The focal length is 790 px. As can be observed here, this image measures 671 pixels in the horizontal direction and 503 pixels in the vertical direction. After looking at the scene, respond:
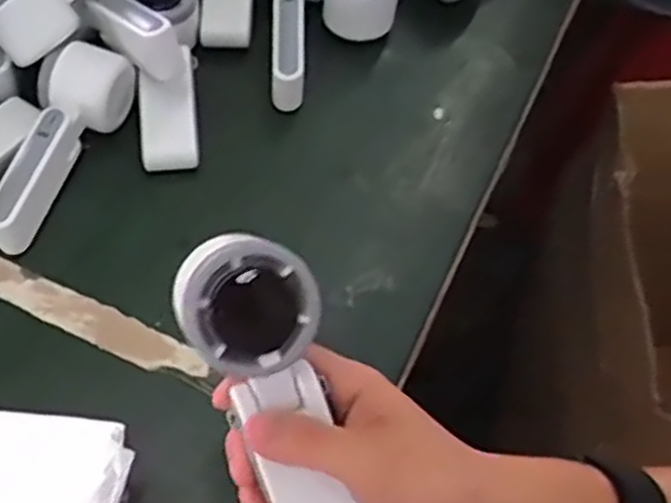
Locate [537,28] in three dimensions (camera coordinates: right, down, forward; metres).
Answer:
(0.170, -0.189, 0.702)

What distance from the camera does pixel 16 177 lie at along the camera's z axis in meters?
0.515

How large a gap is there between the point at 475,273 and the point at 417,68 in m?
0.944

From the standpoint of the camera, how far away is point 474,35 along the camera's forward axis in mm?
679

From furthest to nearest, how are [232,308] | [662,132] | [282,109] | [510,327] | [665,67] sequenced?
[510,327], [665,67], [662,132], [282,109], [232,308]

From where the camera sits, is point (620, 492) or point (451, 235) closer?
point (620, 492)

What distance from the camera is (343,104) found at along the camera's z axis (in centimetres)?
63.5

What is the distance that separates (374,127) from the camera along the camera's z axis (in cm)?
62.3

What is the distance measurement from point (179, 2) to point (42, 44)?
0.110 meters

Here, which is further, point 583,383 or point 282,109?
point 583,383

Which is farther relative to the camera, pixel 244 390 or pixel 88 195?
pixel 88 195

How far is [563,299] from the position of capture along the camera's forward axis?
841 mm

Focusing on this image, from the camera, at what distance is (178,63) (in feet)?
1.898

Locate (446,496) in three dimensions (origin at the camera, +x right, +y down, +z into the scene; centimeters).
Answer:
(4.8, 10.8, 35.0)

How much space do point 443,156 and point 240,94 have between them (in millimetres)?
167

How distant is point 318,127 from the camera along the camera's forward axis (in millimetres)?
616

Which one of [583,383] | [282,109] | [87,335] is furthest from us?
[583,383]

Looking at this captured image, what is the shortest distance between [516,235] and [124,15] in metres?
1.052

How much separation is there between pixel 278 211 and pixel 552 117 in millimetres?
815

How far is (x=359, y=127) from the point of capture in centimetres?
62.0

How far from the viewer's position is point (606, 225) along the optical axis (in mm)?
793

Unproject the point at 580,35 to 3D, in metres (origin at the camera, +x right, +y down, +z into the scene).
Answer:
(0.326, -0.289, 1.115)

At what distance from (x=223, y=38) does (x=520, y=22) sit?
0.823 feet
